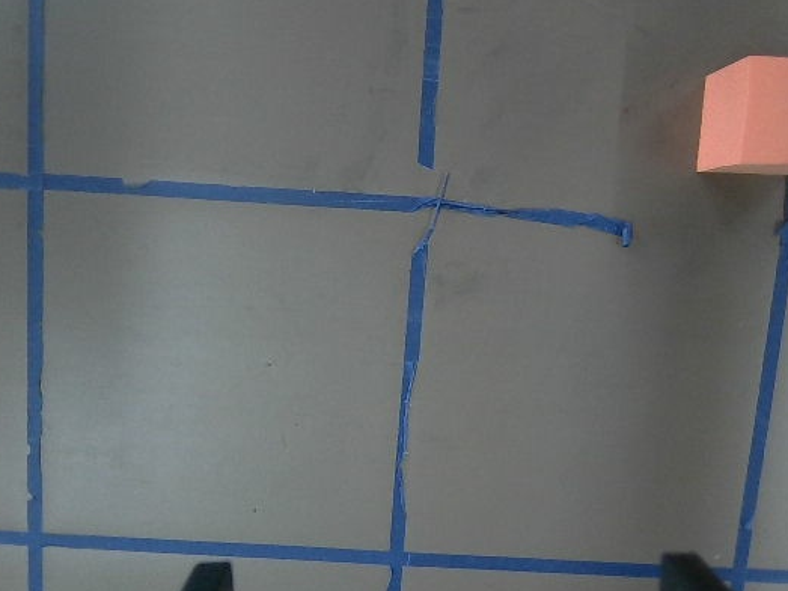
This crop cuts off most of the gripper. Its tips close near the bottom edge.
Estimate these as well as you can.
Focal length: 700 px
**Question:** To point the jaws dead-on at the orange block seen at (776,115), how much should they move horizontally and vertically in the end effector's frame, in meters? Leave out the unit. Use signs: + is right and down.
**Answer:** (0.197, -0.147)

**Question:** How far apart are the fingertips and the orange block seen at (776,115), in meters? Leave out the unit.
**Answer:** 0.343

